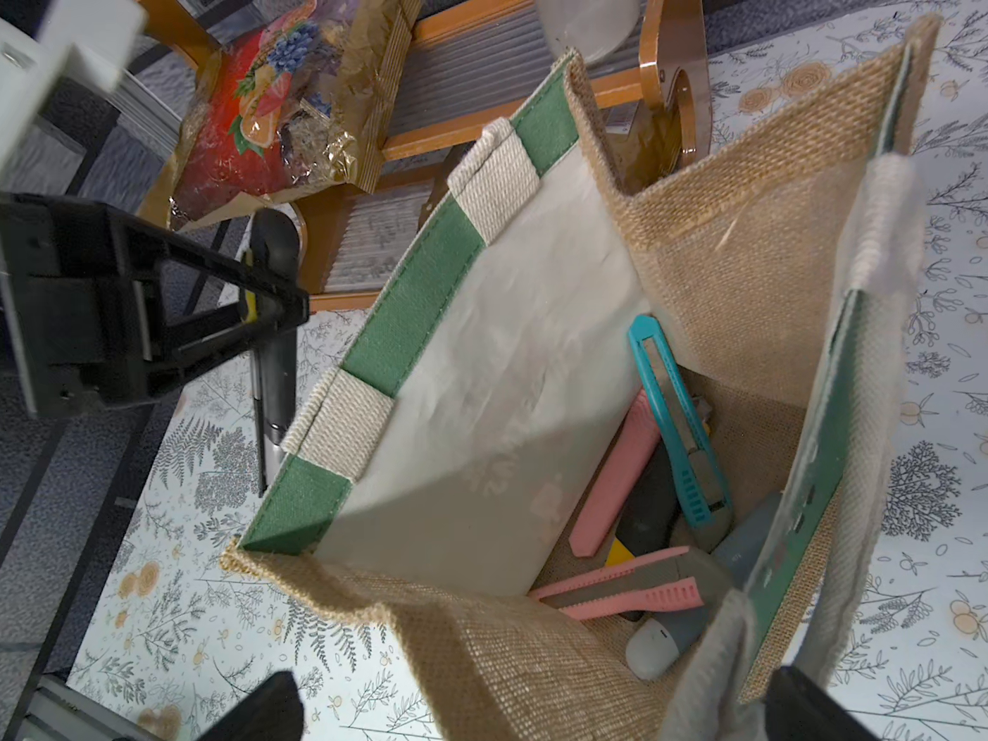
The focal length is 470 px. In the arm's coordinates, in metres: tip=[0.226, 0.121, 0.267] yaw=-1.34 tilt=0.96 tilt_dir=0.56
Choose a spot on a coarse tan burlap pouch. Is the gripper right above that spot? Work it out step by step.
Coarse tan burlap pouch: pixel (543, 708)
Spot straight below the gripper: (697, 670)
Error right in the image ≈ -0.025 m
Error up in the image ≈ -0.007 m
Image right, in the arm's axes = (cos(yaw), sin(yaw)) = (cos(-1.34), sin(-1.34)) = (0.229, -0.973)
Image up, in the arm's axes = (-sin(yaw), cos(yaw)) = (0.973, 0.229)
Move = error right × image right + error up × image up = -0.025 × (0.229, -0.973) + (-0.007) × (0.973, 0.229) = (-0.013, 0.023) m
Goal = tip + move = (0.226, 0.121) + (-0.013, 0.023) = (0.213, 0.144) m
Length of the move = √((-0.013)² + 0.023²) = 0.026 m
Lined up (within 0.02 m)? 0.026 ≥ 0.02, so no
